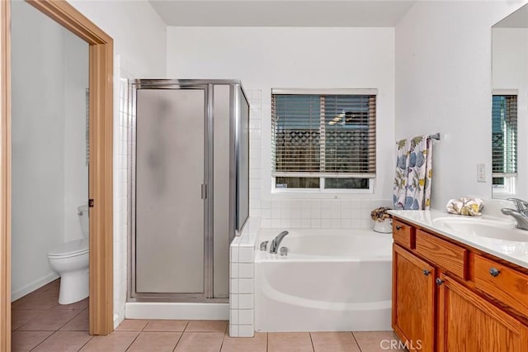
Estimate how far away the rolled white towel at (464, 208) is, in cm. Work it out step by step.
Opposite edges: (446, 205), (483, 207)
Real size ≈ 22.3 cm
Size in the image = sqrt((483 - 446)^2 + (207 - 205)^2) = 37 px
Focal length ≈ 300 px
Depth = focal length * real size / size in the image = 300 * 22.3 / 37 = 180.8 cm
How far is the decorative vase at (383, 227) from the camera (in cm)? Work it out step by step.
Opposite edges: (373, 227), (392, 227)
Real size ≈ 18.4 cm
Size in the image = 392 - 373 = 19 px
Depth = focal length * real size / size in the image = 300 * 18.4 / 19 = 290.5 cm
